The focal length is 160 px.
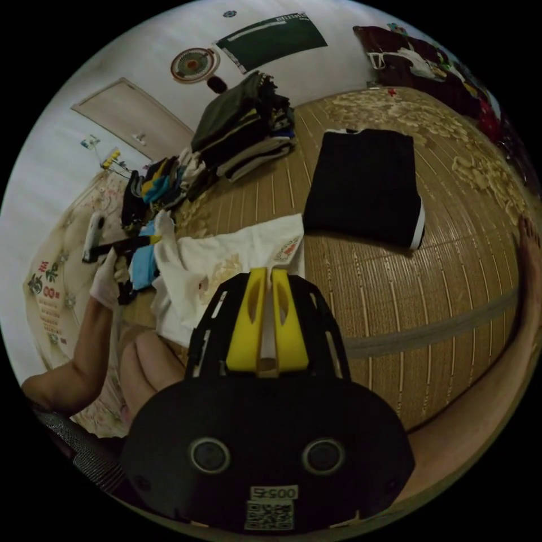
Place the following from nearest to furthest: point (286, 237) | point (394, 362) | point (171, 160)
point (394, 362) → point (286, 237) → point (171, 160)

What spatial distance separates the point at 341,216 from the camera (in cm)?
31.1

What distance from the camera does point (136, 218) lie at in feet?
2.76

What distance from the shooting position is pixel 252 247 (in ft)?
1.31

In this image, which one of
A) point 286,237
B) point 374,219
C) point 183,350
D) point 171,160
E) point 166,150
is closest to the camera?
point 374,219

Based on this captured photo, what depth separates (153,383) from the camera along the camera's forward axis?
1.126ft

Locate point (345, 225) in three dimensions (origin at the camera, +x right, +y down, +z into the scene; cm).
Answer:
(16.1, -10.3, 30.3)

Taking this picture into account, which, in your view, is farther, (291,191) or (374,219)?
(291,191)

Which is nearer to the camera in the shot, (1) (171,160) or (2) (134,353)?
(2) (134,353)

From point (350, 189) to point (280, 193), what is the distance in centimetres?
20.8

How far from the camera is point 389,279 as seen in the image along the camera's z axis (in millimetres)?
253

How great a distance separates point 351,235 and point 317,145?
1.286 ft

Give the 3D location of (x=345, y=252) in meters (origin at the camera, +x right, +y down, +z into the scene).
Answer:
(0.161, -0.047, 0.310)

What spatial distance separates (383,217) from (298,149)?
425 millimetres

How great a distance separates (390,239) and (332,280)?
0.15 meters

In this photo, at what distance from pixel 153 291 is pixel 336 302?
0.86 metres

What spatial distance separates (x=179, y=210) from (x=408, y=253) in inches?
41.41

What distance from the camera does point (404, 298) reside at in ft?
0.76

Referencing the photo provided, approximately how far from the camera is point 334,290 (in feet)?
0.98

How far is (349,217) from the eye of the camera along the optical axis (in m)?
0.30

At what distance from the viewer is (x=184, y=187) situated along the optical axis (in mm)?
761

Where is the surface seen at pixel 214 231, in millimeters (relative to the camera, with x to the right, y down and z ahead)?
(-201, -160, 556)

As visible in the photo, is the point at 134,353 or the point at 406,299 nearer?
the point at 406,299
